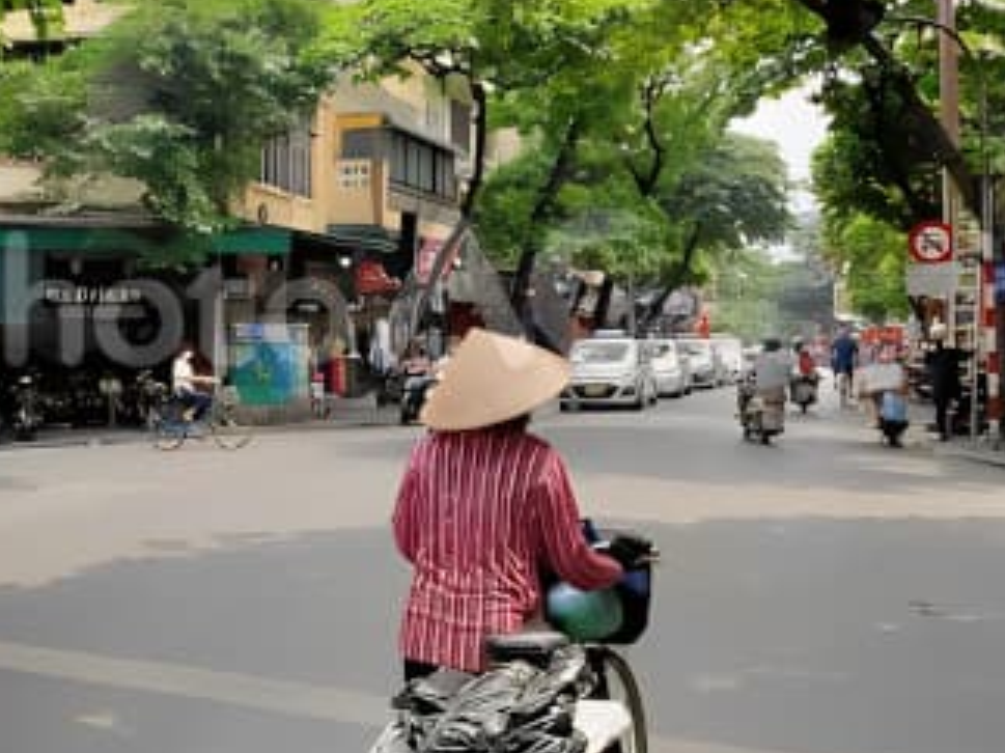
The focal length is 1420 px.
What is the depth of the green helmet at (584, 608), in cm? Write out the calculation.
Endpoints: (545, 611), (623, 611)
Actual size ≈ 20.0 cm
Size in the image = 623 − 545 = 78 px
Depth = focal length × actual size / size in the image = 1420 × 20.0 / 78 = 364.1 cm
